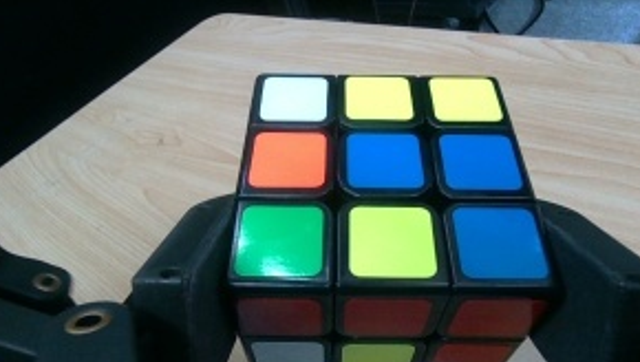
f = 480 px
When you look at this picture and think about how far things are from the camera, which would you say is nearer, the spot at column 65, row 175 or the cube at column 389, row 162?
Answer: The cube at column 389, row 162
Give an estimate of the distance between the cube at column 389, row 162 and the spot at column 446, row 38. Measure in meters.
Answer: Approx. 0.342 m
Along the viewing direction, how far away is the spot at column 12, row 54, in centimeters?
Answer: Approx. 95.7 cm
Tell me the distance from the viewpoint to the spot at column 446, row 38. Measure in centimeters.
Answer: Approx. 39.3 cm
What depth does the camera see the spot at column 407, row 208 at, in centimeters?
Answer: Approx. 7.6 cm
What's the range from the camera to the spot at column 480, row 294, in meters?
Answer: Approx. 0.068 m
